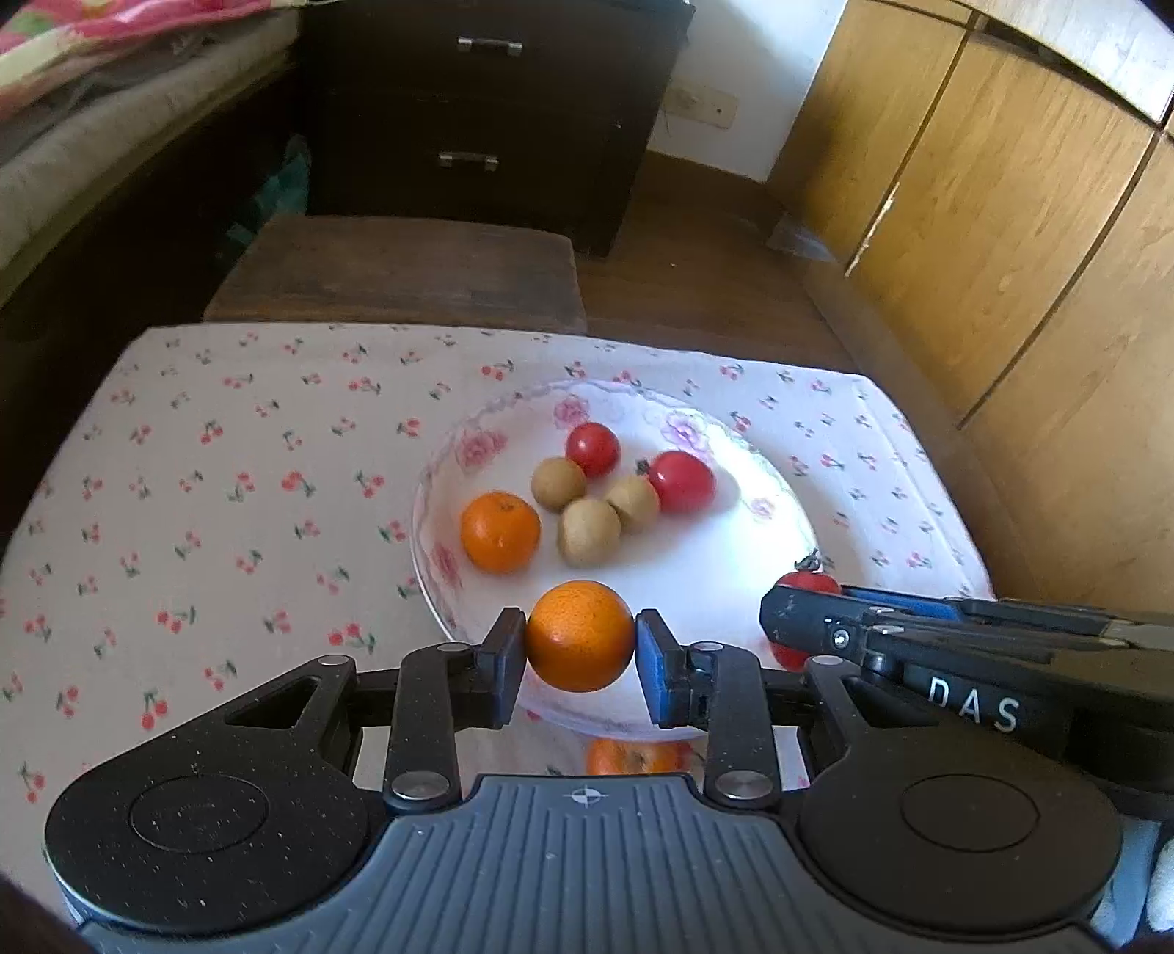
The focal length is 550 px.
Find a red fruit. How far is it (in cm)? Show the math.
Location: (593, 445)
Opposite edges: (573, 429), (613, 467)
Size in pixels = sqrt((613 - 573)**2 + (467 - 429)**2) = 55 px
Real size ~ 2.7 cm
Distance = focal length * real size / size in pixels = 550 * 2.7 / 55 = 27.0 cm
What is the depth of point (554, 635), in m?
0.14
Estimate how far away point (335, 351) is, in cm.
30.8
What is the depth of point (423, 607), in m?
0.23
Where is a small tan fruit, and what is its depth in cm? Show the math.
Location: (588, 525)
Opposite edges: (589, 498), (589, 566)
Size in pixels = 566 - 498 = 68 px
Real size ~ 3.0 cm
Distance = focal length * real size / size in pixels = 550 * 3.0 / 68 = 24.3 cm
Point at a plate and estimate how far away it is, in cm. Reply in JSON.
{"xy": [703, 568], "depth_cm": 26.4}
